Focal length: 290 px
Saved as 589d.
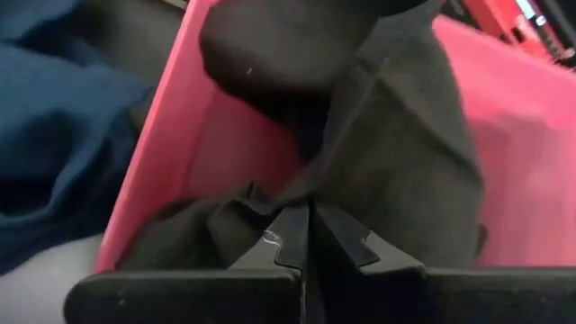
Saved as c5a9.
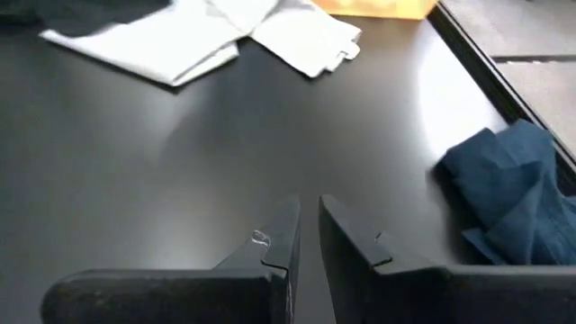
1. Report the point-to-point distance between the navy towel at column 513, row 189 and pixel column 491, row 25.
263.3 centimeters
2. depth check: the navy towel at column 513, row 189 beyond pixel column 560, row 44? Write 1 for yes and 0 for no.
0
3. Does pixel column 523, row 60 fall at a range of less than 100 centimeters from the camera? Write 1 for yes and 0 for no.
0
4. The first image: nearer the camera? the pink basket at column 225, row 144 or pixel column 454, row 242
pixel column 454, row 242
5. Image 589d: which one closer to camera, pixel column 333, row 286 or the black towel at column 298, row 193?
pixel column 333, row 286
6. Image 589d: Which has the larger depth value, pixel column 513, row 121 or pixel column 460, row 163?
pixel column 513, row 121
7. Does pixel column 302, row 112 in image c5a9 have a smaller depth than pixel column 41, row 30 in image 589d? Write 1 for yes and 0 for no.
0
